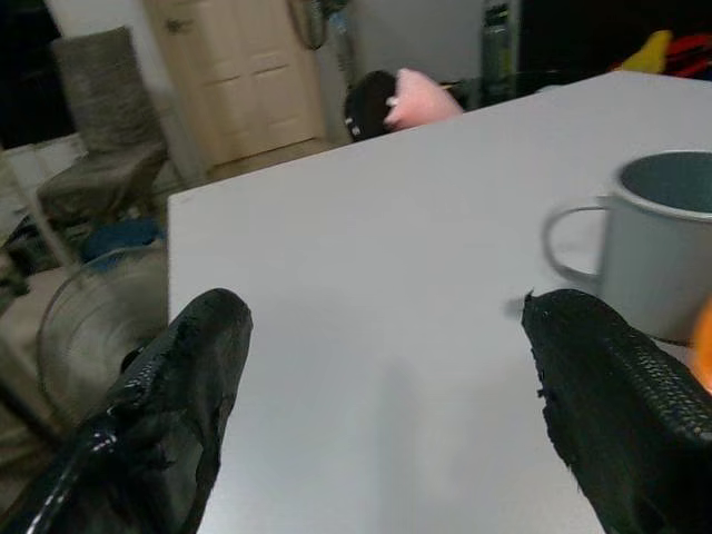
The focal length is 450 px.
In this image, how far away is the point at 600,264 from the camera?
0.855ft

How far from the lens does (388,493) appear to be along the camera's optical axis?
0.658 ft

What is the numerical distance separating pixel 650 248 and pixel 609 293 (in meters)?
0.040

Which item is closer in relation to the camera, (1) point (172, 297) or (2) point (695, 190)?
(2) point (695, 190)

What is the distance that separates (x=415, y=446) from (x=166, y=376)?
0.178 meters

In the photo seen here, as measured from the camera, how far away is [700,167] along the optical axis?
0.252 metres

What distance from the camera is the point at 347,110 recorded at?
838 mm

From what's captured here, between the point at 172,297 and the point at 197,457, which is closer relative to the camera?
the point at 197,457

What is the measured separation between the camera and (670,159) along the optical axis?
258 mm

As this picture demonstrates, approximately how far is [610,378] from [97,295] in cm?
98.6

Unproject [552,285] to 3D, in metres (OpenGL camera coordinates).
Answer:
(0.130, -0.014, -0.298)

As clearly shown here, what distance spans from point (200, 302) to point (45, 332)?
0.943 meters

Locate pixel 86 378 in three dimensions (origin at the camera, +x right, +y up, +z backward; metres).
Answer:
(-0.520, -0.221, -0.866)

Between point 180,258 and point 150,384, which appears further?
point 180,258

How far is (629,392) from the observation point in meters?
0.064

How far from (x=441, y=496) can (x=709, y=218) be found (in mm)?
173

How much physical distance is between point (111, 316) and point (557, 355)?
0.976 meters

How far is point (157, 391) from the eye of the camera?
0.206 ft

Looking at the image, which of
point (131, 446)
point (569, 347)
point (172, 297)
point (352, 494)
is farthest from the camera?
point (172, 297)

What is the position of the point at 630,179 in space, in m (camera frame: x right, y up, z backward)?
(0.161, 0.050, -0.264)

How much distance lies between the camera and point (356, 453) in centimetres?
21.9

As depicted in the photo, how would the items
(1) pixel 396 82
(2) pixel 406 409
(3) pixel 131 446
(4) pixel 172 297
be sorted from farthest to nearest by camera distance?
(1) pixel 396 82, (4) pixel 172 297, (2) pixel 406 409, (3) pixel 131 446

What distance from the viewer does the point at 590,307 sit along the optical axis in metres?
0.082
